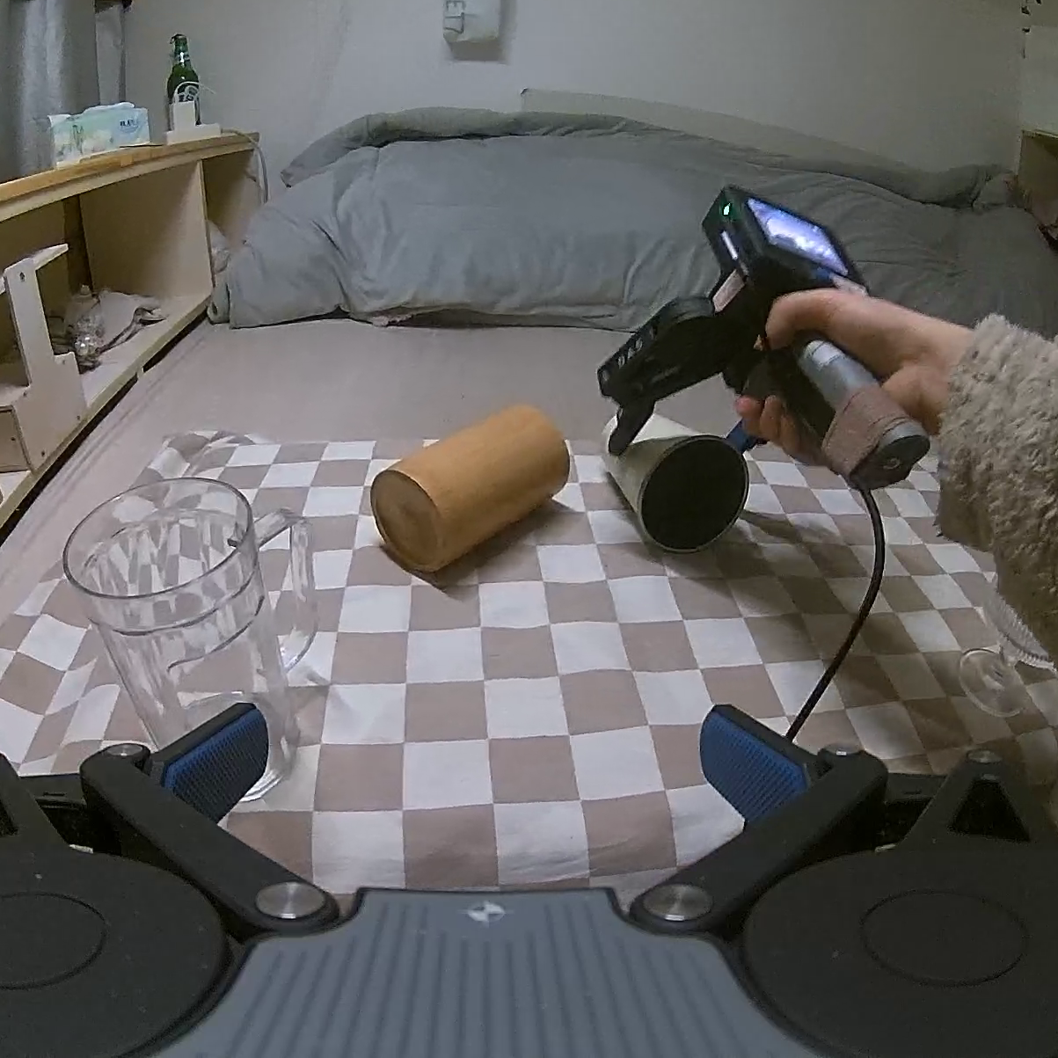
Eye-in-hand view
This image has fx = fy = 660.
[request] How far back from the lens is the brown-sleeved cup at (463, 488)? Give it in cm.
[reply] 38.2 centimetres.
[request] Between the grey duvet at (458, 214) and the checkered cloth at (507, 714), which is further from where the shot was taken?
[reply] The grey duvet.
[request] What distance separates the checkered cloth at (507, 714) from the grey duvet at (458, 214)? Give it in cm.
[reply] 90.1 centimetres.
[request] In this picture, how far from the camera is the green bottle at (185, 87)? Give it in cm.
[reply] 99.0 centimetres.
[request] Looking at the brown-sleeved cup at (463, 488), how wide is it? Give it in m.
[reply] 0.065 metres.
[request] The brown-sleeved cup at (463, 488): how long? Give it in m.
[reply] 0.136 metres.
